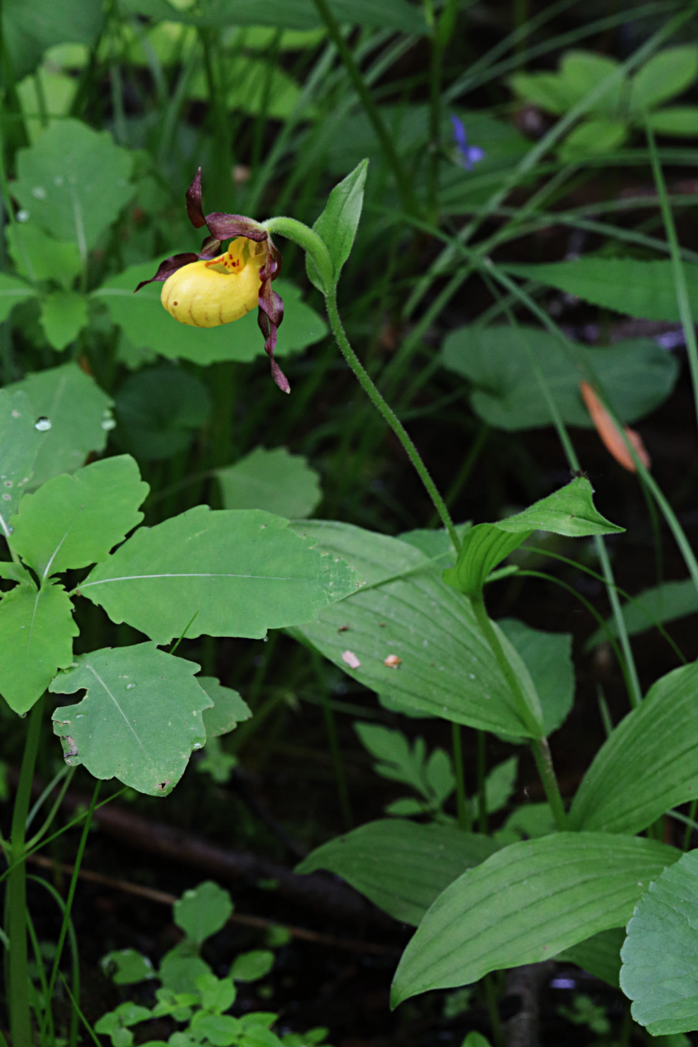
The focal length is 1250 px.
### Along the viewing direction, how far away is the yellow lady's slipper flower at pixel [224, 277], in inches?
Approximately 16.1 in.

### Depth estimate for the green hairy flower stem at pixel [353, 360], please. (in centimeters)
Approximately 42.9 cm.

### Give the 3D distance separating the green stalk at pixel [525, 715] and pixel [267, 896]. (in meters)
Approximately 0.209 m.

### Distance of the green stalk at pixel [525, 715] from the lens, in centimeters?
Approximately 46.8 cm.

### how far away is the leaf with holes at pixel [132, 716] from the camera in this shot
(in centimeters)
Approximately 38.3 cm.

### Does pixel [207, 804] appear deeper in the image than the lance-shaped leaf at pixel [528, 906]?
Yes.

